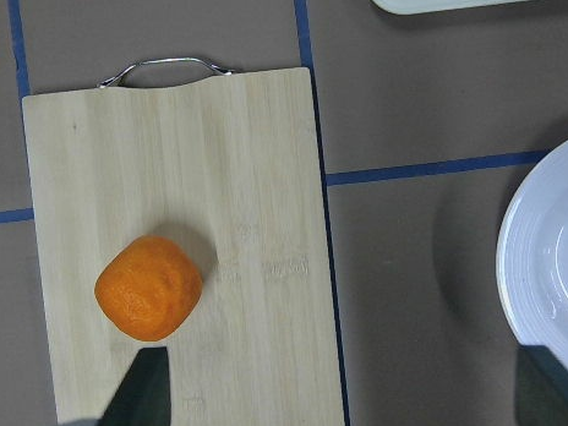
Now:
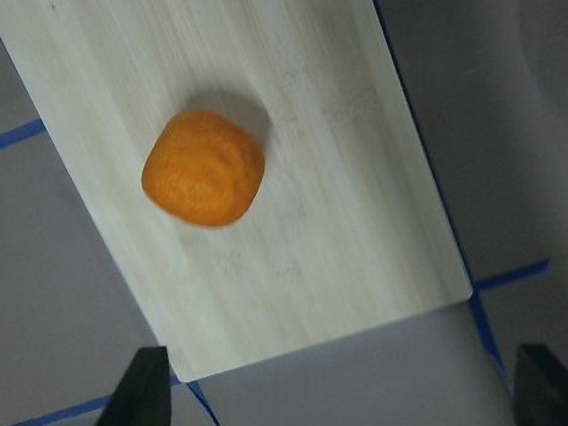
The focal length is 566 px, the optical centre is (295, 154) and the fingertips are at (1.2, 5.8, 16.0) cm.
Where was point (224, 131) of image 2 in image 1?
[175, 260]
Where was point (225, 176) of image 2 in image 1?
[164, 298]
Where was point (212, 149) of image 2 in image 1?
[160, 272]
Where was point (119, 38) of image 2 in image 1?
[117, 163]
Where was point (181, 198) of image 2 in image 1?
[122, 307]
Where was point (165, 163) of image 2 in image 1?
[119, 274]
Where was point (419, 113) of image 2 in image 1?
[339, 286]
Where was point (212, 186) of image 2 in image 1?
[150, 304]
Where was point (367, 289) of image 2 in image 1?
out of view
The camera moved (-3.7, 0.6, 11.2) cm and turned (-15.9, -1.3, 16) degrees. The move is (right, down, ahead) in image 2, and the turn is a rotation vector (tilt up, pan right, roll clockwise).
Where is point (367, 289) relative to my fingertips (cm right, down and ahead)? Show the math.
In image 1: out of view, so can't triangulate
Depth ≈ 41.0 cm
Right of the camera = (x − centre x) × depth ÷ focal length = (367 − 295) × 41.0 ÷ 566 = 5.2 cm
Down from the camera = (y − centre y) × depth ÷ focal length = (289 − 154) × 41.0 ÷ 566 = 9.8 cm
Offset = (right, down, depth) − fingertips = (5.2, 9.8, 41.0) − (1.2, 5.8, 16.0) = (4.0, 4.0, 25.0) cm
Between the fingers? no
